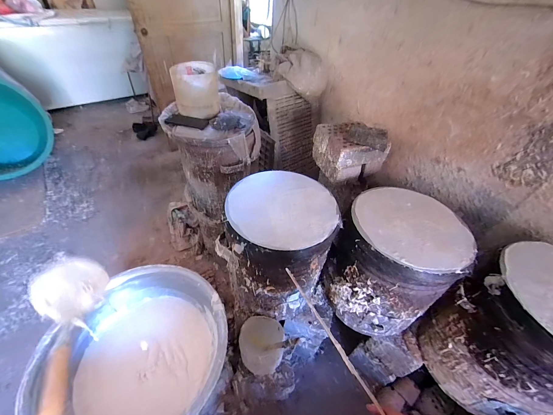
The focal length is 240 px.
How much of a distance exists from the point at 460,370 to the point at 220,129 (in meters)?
1.181

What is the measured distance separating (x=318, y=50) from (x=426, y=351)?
1.539m

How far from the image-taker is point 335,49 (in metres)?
1.302

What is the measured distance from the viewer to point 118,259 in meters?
1.592

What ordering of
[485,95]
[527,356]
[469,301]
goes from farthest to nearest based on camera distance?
[485,95] → [469,301] → [527,356]

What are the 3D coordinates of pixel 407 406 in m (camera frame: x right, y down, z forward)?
(0.574, 0.872, 1.055)

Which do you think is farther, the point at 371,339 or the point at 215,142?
the point at 371,339

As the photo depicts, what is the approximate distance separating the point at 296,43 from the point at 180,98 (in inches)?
33.12

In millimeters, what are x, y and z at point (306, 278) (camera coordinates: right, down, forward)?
(102, 243, 827)

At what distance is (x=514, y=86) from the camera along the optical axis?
0.806 metres

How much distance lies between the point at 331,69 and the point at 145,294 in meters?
1.434

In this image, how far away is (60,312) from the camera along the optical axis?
383mm

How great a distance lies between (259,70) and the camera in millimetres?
1621

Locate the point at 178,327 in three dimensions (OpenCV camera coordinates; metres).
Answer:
(-0.342, 0.418, 0.840)

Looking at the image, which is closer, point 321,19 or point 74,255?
point 321,19

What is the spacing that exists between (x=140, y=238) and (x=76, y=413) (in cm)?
120.7

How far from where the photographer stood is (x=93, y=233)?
1.719 meters

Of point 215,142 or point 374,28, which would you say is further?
point 374,28

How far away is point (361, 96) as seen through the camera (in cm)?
125.8

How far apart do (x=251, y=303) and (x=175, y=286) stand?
0.973ft

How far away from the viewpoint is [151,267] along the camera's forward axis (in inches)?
34.34

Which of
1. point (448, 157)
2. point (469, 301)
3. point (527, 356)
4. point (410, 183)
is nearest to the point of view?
point (527, 356)

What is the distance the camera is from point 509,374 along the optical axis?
64.6 centimetres
